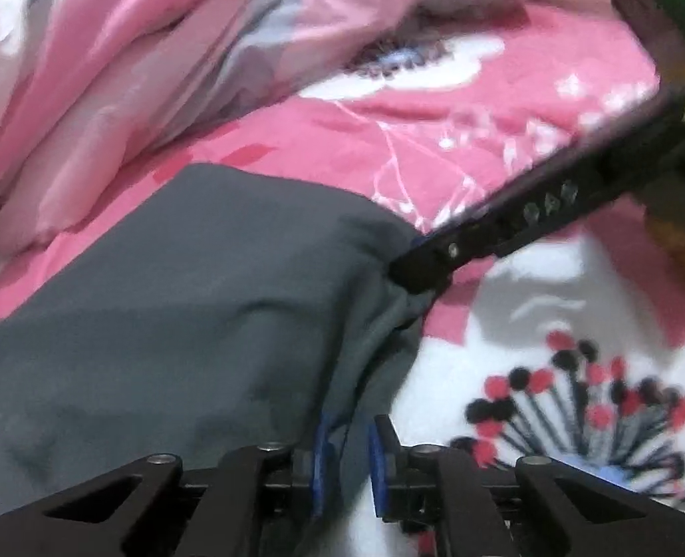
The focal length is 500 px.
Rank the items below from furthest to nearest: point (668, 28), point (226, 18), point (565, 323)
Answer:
point (226, 18)
point (565, 323)
point (668, 28)

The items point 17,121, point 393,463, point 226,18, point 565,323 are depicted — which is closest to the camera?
point 393,463

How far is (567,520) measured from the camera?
0.219 ft

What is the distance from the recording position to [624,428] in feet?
0.491

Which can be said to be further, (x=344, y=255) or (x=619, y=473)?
(x=344, y=255)

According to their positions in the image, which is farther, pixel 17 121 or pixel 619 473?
pixel 17 121

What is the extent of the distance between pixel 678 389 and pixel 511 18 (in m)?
0.619

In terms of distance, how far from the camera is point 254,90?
0.510 metres

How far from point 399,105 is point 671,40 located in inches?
11.27

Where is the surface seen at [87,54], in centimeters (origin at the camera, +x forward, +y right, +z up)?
(37.0, -22.6, 20.2)

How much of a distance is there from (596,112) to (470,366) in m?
0.254

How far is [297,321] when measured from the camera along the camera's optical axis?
183mm

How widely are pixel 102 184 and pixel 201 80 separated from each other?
0.147 metres

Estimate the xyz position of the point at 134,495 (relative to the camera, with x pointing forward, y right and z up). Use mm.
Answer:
(76, -37, -38)

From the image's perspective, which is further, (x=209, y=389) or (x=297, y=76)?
(x=297, y=76)

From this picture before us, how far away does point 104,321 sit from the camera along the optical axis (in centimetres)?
20.1

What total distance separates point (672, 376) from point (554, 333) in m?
0.052

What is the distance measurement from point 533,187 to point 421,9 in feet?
1.746

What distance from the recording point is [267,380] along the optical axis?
0.167 meters

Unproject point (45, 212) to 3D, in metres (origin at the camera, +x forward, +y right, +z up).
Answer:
(0.391, -0.268, 0.063)

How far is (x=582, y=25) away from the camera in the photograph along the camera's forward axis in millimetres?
543

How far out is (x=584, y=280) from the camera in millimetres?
206

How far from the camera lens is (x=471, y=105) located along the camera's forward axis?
1.234ft
